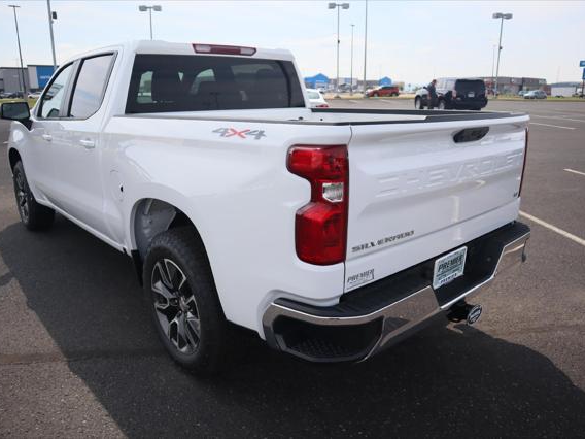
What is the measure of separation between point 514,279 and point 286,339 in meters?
2.98

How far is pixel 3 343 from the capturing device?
322cm

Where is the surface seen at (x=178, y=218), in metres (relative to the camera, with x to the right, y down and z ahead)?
(-0.72, 0.00, 3.02)

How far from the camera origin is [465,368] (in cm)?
298

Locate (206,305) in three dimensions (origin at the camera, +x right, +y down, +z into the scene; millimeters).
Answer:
(-446, 445, 2490)

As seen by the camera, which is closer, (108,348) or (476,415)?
(476,415)

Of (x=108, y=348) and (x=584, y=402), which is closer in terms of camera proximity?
(x=584, y=402)

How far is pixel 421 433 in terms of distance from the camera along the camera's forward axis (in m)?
2.42

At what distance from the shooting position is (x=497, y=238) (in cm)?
289

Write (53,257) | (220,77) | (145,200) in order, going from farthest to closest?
(53,257) → (220,77) → (145,200)

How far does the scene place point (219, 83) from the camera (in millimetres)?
3917

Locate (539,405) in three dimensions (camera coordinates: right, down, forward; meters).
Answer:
(1.34, 1.01, 2.64)

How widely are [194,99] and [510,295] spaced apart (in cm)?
302

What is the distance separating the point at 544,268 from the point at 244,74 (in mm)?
3278

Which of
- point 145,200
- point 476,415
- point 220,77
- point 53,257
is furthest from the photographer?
point 53,257

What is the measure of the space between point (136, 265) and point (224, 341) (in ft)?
3.61

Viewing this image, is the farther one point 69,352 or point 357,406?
point 69,352

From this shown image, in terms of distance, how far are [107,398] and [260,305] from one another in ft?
3.83

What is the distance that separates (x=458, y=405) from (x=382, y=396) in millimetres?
405

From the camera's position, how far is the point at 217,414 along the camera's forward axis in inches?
99.8

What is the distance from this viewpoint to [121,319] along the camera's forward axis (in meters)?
3.57

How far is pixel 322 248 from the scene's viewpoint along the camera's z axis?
6.43 feet

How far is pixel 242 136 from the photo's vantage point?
2.17 metres
